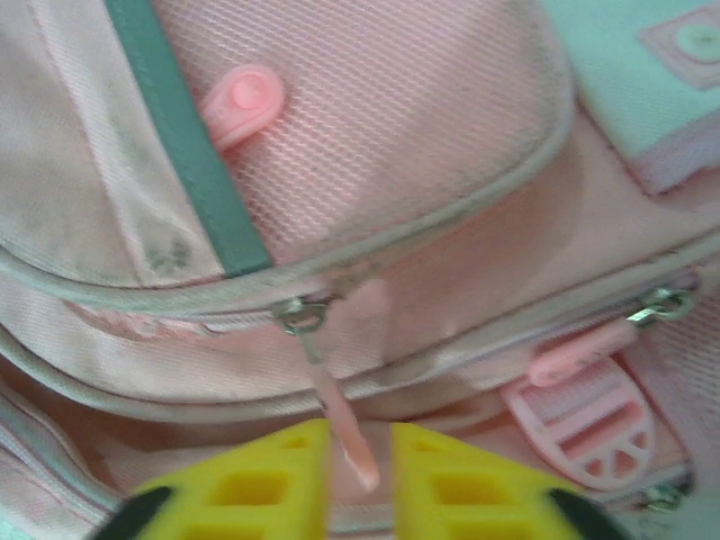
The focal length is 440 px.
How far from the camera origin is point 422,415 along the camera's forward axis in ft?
0.395

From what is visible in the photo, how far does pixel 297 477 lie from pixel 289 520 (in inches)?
0.43

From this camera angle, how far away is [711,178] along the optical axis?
0.107 meters

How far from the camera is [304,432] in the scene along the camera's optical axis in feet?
0.273

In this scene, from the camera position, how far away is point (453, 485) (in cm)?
7.1

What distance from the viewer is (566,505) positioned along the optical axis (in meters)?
0.060

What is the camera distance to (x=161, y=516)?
57mm

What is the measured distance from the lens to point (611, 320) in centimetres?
10.6

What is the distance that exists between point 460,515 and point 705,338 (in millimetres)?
90

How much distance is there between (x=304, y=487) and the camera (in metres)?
0.064

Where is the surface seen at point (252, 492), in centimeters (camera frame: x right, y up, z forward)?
(-1.7, -3.6, 7.2)

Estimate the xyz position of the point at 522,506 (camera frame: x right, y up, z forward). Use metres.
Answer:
(0.022, -0.032, 0.060)

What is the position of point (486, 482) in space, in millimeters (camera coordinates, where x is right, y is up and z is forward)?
(20, -33, 70)

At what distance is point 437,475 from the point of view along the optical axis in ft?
0.227
